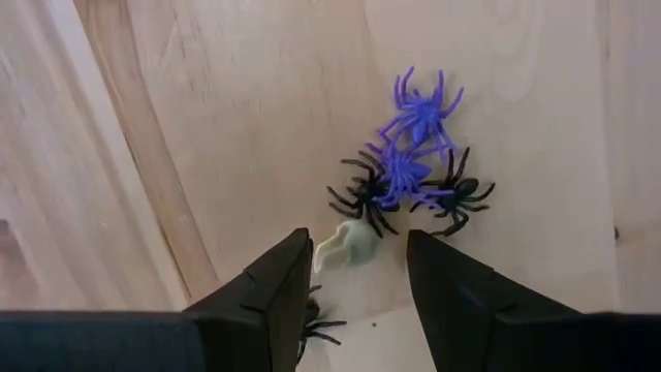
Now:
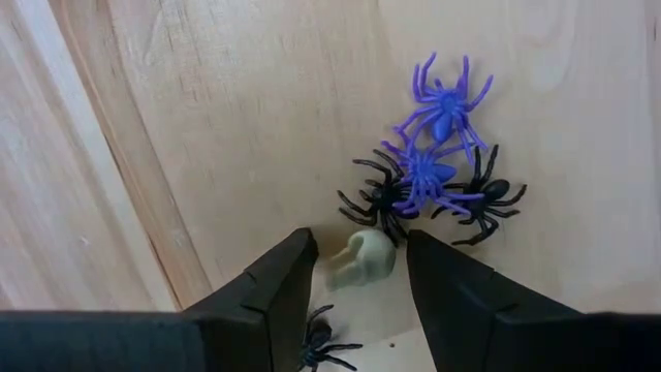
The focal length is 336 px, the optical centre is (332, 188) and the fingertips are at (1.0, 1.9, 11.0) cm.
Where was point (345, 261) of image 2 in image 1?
[333, 246]
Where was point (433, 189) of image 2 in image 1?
[409, 186]
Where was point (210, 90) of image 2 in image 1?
[216, 92]
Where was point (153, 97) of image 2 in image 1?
[166, 98]
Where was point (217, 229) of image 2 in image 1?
[220, 217]
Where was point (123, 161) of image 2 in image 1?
[138, 154]
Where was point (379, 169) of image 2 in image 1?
[364, 168]
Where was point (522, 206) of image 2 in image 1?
[490, 201]
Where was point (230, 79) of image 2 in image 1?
[235, 82]
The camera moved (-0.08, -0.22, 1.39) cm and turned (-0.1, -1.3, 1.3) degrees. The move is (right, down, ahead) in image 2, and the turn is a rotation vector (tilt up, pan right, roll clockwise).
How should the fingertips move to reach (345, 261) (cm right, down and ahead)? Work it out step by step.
Match in image 1: (333, 246)
Lens distortion: small, but there's too little parallax to triangulate reliably
Depth ≈ 10.5 cm
Right of the camera = (x - centre x) × depth / focal length = (345 - 332) × 10.5 / 336 = 0.4 cm
Down from the camera = (y - centre y) × depth / focal length = (261 - 188) × 10.5 / 336 = 2.3 cm
From the fingertips = (right, down, depth) - fingertips = (0.4, 2.3, 10.5) - (1.0, 1.9, 11.0) = (-0.6, 0.4, -0.5) cm
Between the fingers? yes
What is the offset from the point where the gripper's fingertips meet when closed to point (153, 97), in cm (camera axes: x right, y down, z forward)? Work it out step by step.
Match in image 1: (166, 98)
Lens distortion: small
Corrected for the turn = (166, 98) rotated by (0.1, 1.3, -1.3) degrees = (173, 102)
Disparity in x = 173 - 153 = 20 px
Pixels from centre = 173 - 332 = -159 px
Depth = (focal length × move right - pixels from centre × move ahead) / disparity = (336 × (-0.08) - (-159) × 1.39) / 20 = (-26.88 - (-221.01)) / 20 = 194.13 / 20 = 9.7 cm
Right of the camera = (x - centre x) × depth / focal length = (153 - 332) × 9.7 / 336 = -5.2 cm
Down from the camera = (y - centre y) × depth / focal length = (97 - 188) × 9.7 / 336 = -2.6 cm
From the fingertips = (right, down, depth) - fingertips = (-5.2, -2.6, 9.7) - (1.0, 1.9, 11.0) = (-6.2, -4.5, -1.3) cm
Between the fingers? no
